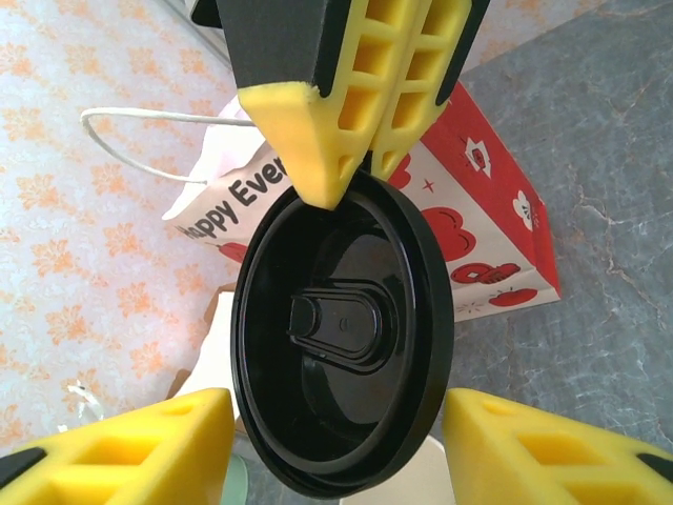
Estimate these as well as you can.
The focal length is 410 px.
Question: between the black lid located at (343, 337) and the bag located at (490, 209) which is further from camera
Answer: The bag, I'd say.

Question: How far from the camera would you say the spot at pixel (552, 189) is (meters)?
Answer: Somewhere near 0.409 meters.

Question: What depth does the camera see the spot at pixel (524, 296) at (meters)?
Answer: I'd say 0.346 meters.

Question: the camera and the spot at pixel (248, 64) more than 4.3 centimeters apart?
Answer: yes

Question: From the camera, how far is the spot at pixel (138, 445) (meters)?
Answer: Estimated at 0.071 meters.

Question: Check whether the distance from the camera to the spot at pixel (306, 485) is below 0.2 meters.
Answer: yes

